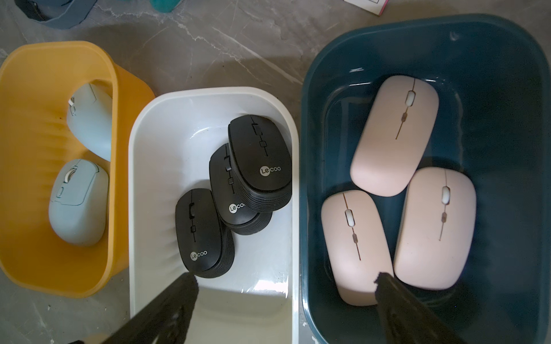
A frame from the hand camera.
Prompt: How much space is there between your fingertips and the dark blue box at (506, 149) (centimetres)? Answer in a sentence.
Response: The gap from the gripper tips to the dark blue box at (506, 149) is around 19.8 centimetres.

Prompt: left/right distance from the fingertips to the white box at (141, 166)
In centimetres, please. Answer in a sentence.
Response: The left-right offset of the white box at (141, 166) with respect to the end effector is 13.8 centimetres left.

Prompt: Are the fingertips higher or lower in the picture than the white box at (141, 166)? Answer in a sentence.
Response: The fingertips are lower in the picture.

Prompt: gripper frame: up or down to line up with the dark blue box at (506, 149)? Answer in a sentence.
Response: To aim directly at the dark blue box at (506, 149), the end effector must shift, in its own frame, up.

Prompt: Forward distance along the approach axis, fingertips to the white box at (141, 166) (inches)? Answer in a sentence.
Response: Looking down the gripper's axis, the fingertips are behind the white box at (141, 166) by 4.3 inches.

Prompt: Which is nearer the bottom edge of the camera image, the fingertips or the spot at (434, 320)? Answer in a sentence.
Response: The spot at (434, 320) is nearer the bottom of the camera image than the fingertips.

